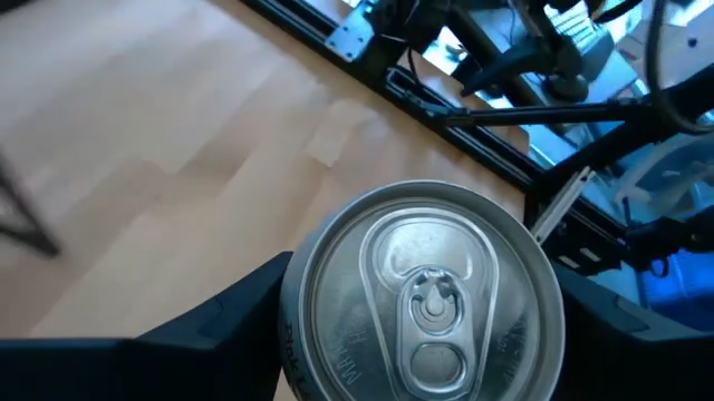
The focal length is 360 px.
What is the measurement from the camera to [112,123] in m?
0.379

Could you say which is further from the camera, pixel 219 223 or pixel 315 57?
pixel 315 57

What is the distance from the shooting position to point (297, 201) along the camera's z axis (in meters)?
0.435

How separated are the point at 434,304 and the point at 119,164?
392mm

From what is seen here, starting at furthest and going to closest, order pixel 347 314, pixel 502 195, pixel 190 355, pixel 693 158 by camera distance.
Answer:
pixel 693 158 → pixel 502 195 → pixel 347 314 → pixel 190 355

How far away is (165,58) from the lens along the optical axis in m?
0.445

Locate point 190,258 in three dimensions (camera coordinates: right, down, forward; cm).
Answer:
(-16.7, 5.4, 35.2)

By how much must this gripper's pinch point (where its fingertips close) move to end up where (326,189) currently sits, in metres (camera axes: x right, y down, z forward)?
(-0.053, -0.037, 0.352)

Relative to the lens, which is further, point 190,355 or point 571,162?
point 571,162

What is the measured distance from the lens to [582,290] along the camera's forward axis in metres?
0.077

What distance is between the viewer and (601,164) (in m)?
0.552

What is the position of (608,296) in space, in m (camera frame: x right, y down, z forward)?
(0.050, 0.019, 0.073)

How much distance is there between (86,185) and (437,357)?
0.388m

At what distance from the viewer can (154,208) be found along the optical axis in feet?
1.177

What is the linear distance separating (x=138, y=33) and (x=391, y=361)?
526mm

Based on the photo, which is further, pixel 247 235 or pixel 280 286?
pixel 247 235

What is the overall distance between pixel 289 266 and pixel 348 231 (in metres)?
0.017

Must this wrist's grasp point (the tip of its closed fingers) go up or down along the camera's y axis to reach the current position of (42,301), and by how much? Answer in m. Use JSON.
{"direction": "down", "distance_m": 0.060}

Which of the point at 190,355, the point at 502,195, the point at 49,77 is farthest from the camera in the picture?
the point at 502,195

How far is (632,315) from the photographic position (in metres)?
0.065

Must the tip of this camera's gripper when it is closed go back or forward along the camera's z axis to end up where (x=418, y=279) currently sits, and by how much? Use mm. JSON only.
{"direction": "back", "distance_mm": 30}

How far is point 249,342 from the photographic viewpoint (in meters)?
0.068

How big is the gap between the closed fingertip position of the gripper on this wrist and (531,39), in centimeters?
32.6

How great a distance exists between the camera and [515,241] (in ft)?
0.283

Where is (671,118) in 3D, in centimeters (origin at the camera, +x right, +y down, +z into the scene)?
(40.1, -11.1, 46.1)

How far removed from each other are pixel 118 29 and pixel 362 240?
0.507 metres

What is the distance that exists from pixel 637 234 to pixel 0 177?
920mm
